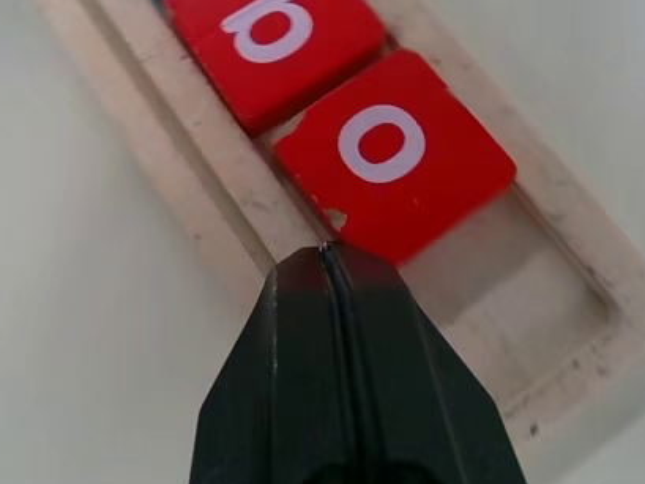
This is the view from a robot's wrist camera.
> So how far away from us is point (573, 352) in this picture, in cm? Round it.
Roughly 10cm.
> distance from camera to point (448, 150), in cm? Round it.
Roughly 10cm.
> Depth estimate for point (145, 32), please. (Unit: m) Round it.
Roughly 0.11m.
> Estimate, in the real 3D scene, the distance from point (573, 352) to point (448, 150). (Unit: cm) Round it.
Roughly 4cm.
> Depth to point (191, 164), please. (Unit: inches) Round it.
Roughly 4in.
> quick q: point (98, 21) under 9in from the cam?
Yes.
